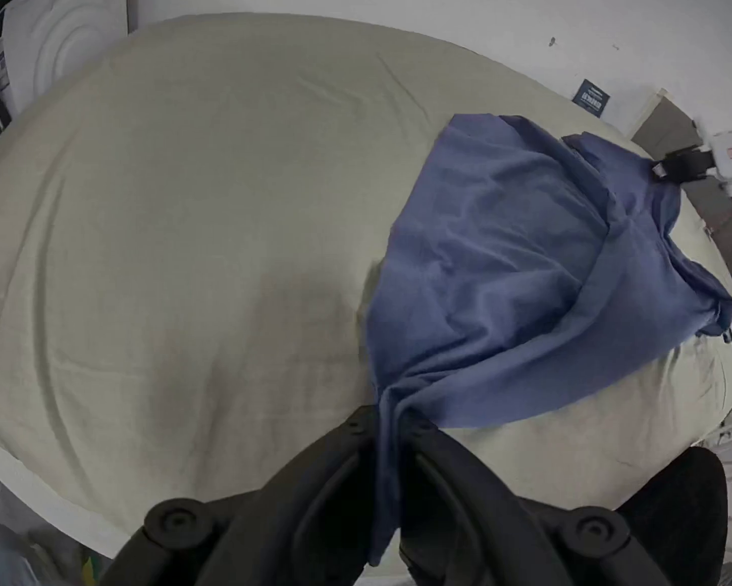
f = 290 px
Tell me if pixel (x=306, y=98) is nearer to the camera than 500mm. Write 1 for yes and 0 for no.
1

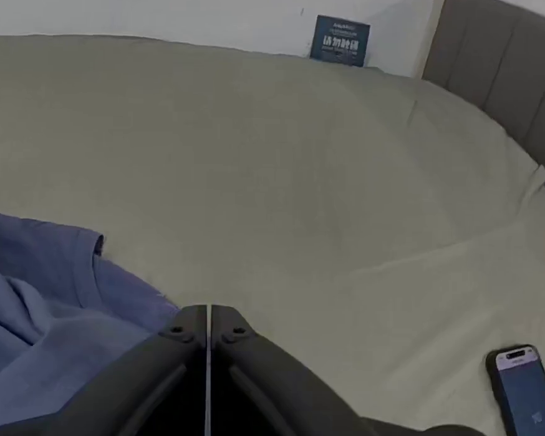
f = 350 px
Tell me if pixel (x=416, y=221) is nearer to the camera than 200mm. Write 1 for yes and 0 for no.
0

